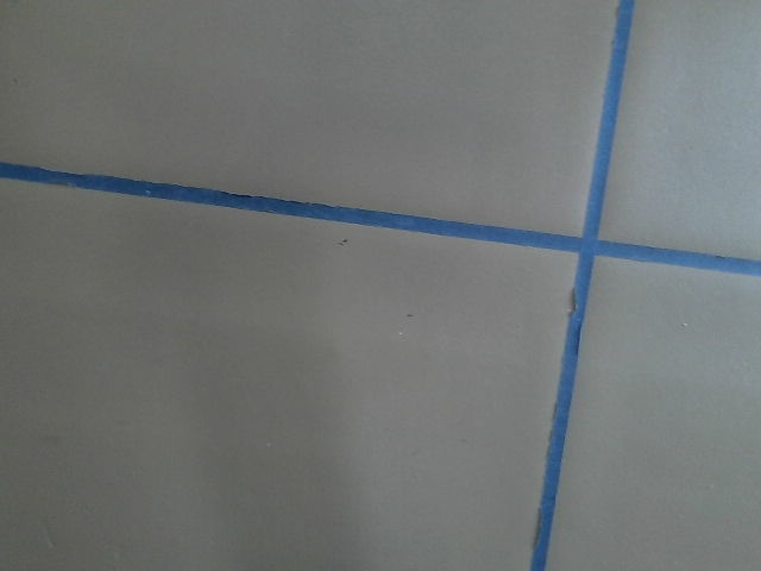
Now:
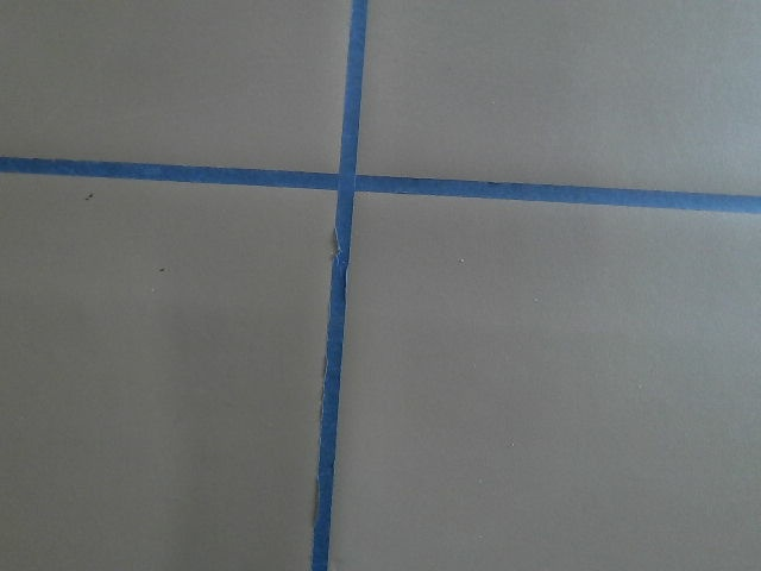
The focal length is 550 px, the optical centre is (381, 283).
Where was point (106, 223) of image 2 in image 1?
[359, 268]
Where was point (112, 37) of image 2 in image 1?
[372, 86]
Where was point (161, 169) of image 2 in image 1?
[414, 221]
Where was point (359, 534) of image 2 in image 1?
[572, 557]
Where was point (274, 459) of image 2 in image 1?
[502, 491]
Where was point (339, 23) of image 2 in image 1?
[593, 93]
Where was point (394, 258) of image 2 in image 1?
[625, 319]
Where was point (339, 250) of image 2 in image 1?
[576, 307]
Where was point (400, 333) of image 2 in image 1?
[624, 386]
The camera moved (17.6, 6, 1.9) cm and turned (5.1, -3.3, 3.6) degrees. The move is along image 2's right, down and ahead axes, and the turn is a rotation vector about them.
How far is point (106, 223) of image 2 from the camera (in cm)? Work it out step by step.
Match in image 1: (359, 268)
Lens distortion: small
With the camera's turn undone = (359, 268) rotated by (-5.1, 3.3, -3.6) degrees = (391, 317)
Disparity in x = 391 - 106 = 285 px
Pixels from centre = 391 - 381 = 10 px
Depth = (focal length × move right - pixels from centre × move ahead) / disparity = (550 × 17.6 - 10 × 1.9) / 285 = (9680 - 19) / 285 = 9661 / 285 = 33.9 cm
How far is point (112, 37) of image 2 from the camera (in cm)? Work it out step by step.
Match in image 1: (372, 86)
Lens distortion: small
With the camera's turn undone = (372, 86) rotated by (-5.1, 3.3, -3.6) degrees = (393, 140)
Disparity in x = 393 - 112 = 281 px
Pixels from centre = 393 - 381 = 12 px
Depth = (focal length × move right - pixels from centre × move ahead) / disparity = (550 × 17.6 - 12 × 1.9) / 281 = (9680 - 22.8) / 281 = 9657.2 / 281 = 34.4 cm
